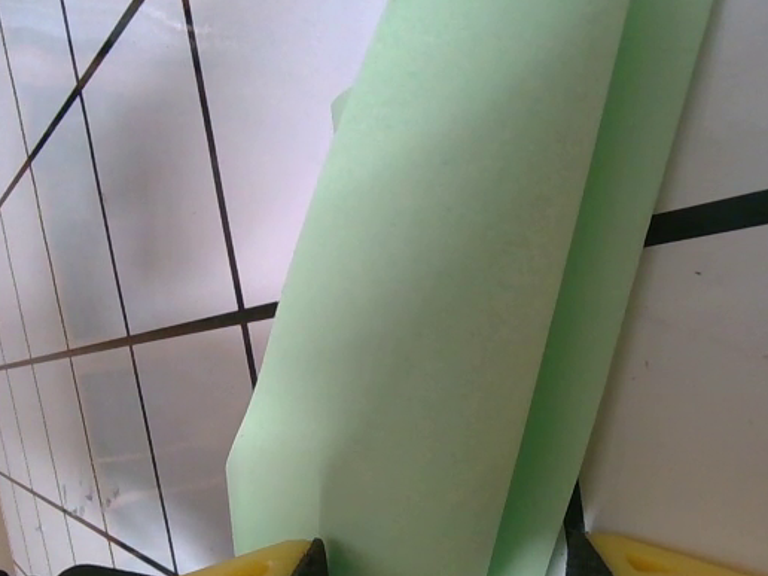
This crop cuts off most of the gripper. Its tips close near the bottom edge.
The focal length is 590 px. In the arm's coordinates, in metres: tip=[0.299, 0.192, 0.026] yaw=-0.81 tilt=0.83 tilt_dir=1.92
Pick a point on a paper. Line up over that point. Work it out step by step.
Paper: pixel (666, 24)
Going straight down, the gripper lands at: (489, 546)
Error right in the image ≈ 0.026 m
Error up in the image ≈ 0.076 m
Image right, in the arm's axes = (cos(yaw), sin(yaw)) = (cos(-0.81), sin(-0.81)) = (0.689, -0.724)
Image up, in the arm's axes = (-sin(yaw), cos(yaw)) = (0.724, 0.689)
Move = error right * image right + error up * image up = 0.026 * (0.689, -0.724) + 0.076 * (0.724, 0.689) = (0.073, 0.034) m
Target = tip + move = (0.299, 0.192) + (0.073, 0.034) = (0.372, 0.226) m
Distance to move = sqrt(0.073^2 + 0.034^2) = 0.081 m
Already lined up (within 0.02 m)? 0.081 >= 0.02, so no
